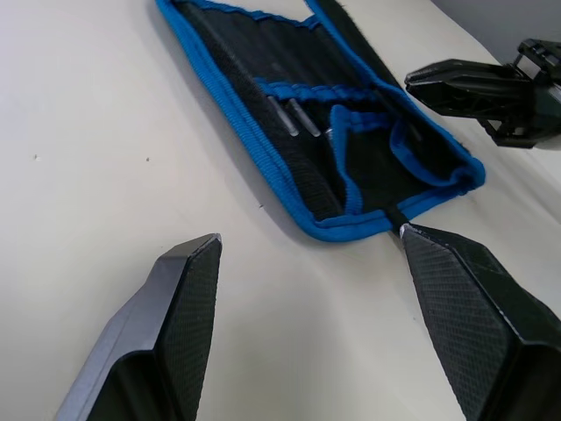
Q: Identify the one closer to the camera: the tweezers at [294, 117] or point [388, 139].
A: The tweezers at [294, 117], by the look of it.
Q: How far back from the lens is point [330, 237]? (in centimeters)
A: 14 cm.
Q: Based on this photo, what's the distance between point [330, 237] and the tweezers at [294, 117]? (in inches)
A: I'd say 3 in.
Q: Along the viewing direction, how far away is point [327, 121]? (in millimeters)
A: Approximately 188 mm.
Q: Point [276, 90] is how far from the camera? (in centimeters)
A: It's 18 cm away.
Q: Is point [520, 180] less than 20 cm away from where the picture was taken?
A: No.
